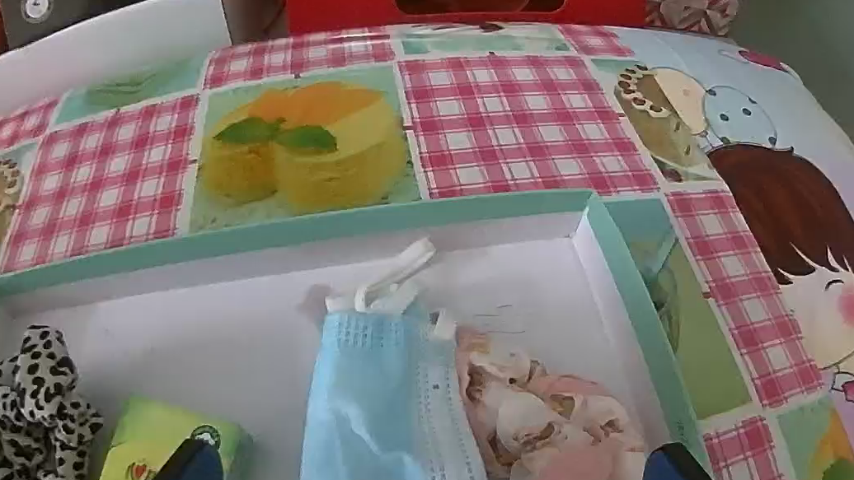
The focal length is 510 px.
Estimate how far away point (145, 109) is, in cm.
27.0
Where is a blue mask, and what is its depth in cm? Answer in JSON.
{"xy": [394, 478], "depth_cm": 14.3}
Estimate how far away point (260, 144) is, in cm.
25.4
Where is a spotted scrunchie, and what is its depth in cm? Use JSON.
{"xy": [37, 430], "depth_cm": 14.6}
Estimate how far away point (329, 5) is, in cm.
35.8
